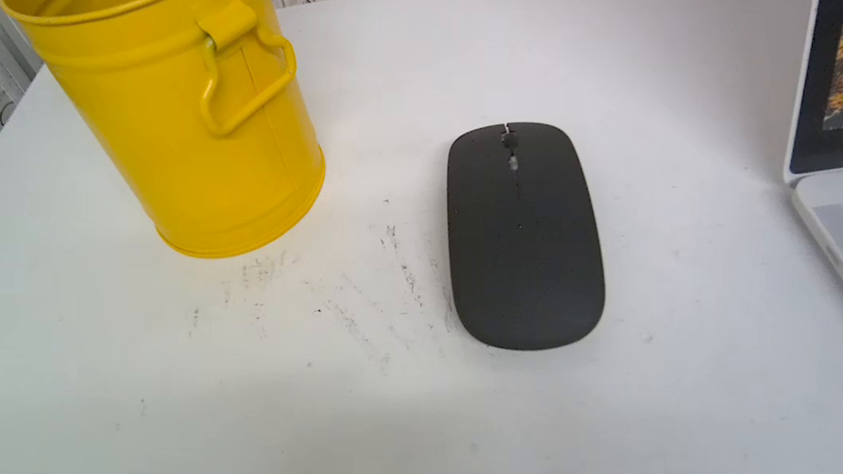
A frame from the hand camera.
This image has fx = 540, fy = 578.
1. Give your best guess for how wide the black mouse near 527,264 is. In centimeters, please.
5.5 cm wide.
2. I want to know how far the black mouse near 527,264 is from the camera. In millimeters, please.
It's about 197 mm away.
